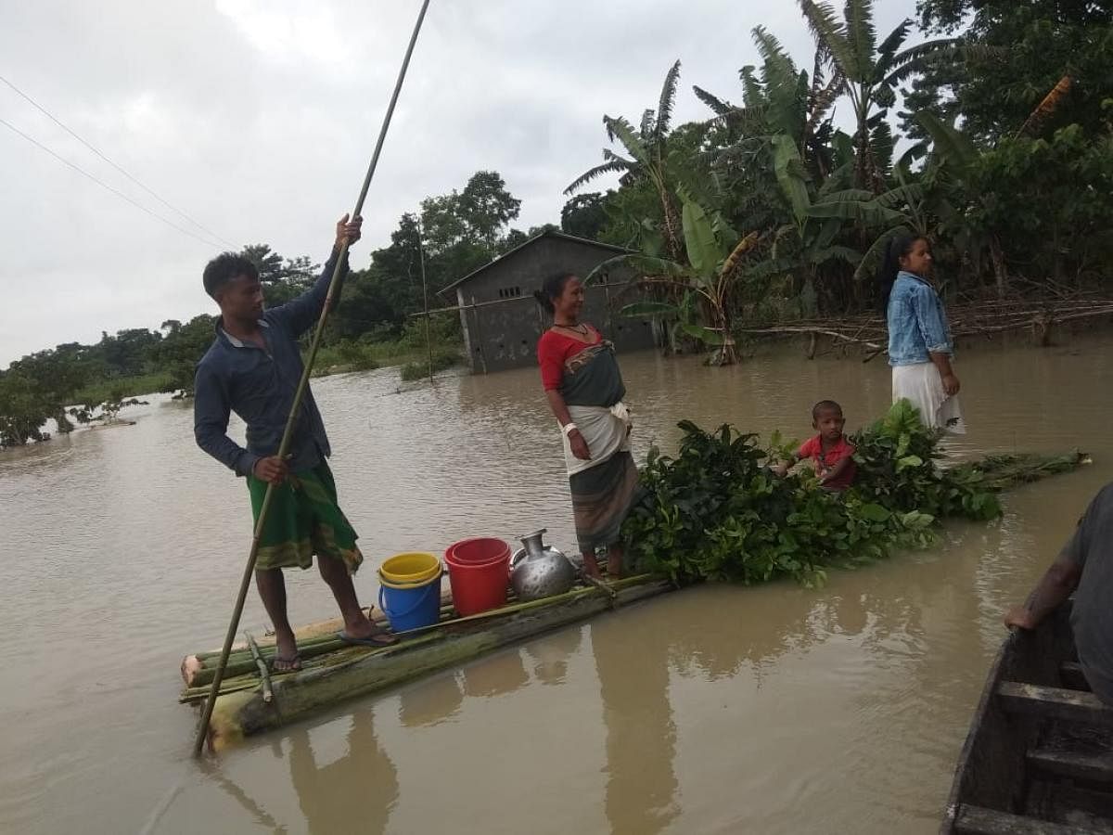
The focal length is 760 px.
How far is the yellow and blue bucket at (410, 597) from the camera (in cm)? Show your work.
Edges: (409, 552), (409, 631)
Actual span ≈ 37.1 cm
Span in the image = 631 - 552 = 79 px
Depth = focal length · actual span / span in the image = 760 · 37.1 / 79 = 356.9 cm
